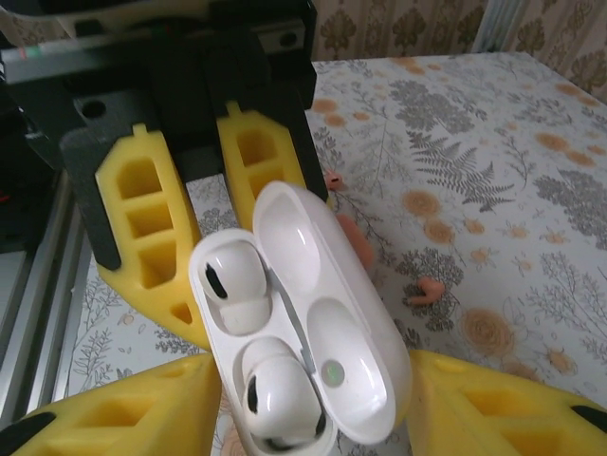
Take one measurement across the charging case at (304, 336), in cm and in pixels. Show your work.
Real size: about 5.8 cm
Opposite edges: (259, 194), (336, 435)
Size in the image = sqrt((336 - 259)^2 + (435 - 194)^2) = 253 px
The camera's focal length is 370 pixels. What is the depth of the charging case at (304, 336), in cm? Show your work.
Depth = focal length * real size / size in the image = 370 * 5.8 / 253 = 8.5 cm
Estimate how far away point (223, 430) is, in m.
0.235
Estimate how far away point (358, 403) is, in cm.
7.2
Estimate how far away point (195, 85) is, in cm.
11.8
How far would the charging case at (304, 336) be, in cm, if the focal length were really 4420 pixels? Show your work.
Depth = focal length * real size / size in the image = 4420 * 5.8 / 253 = 101.3 cm
